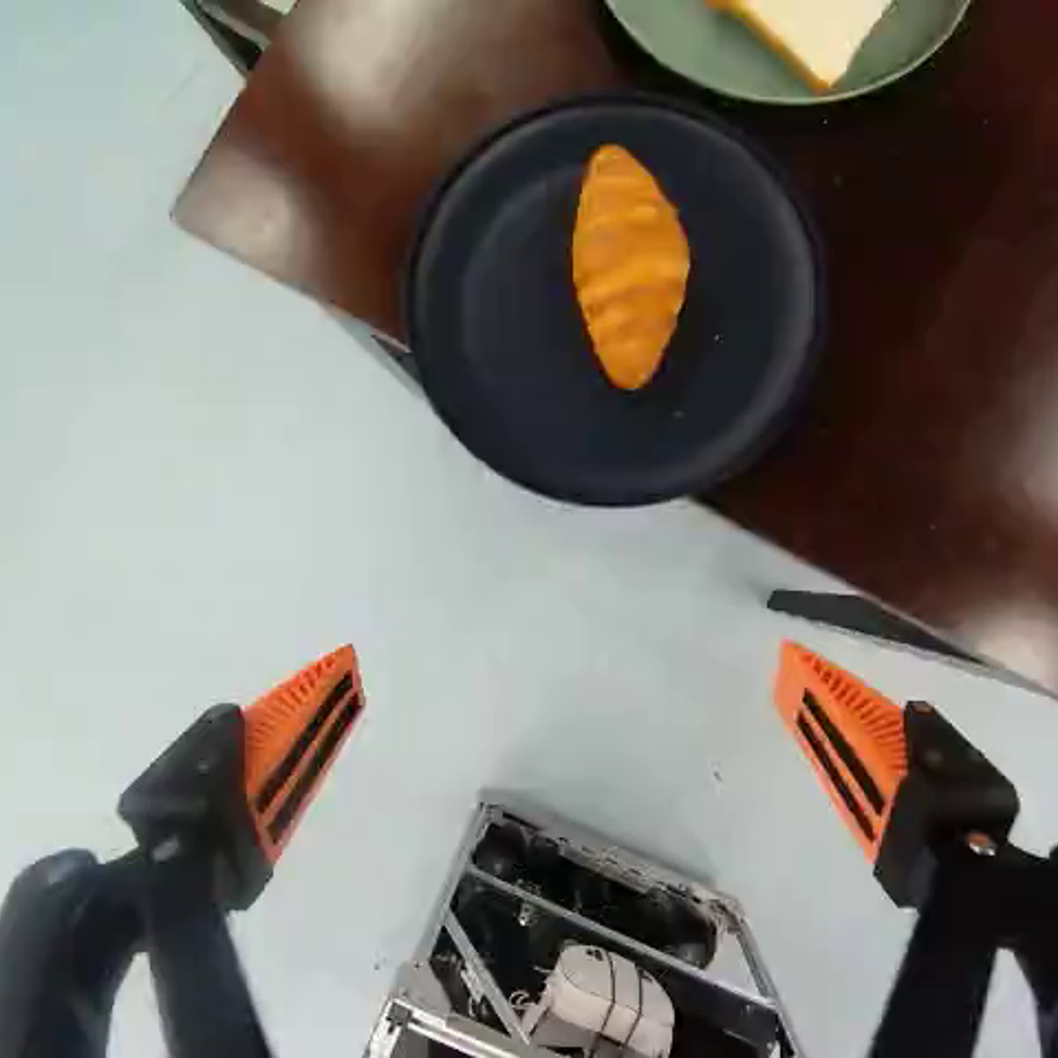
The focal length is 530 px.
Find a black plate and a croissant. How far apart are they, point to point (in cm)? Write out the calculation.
Black plate: pixel (499, 342), depth ≈ 33.9 cm
Croissant: pixel (627, 241), depth ≈ 29.8 cm
Gap across the image ≈ 8.8 cm
Depth gap = 33.9 − 29.8 = 4.1 cm
Total distance = √(gap across the image² + depth gap²) = √(8.8² + 4.1²) = 9.7 cm
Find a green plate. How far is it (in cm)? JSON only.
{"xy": [702, 42], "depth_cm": 32.6}
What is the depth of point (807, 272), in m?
0.331
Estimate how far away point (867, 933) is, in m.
1.039
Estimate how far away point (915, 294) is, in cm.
33.5
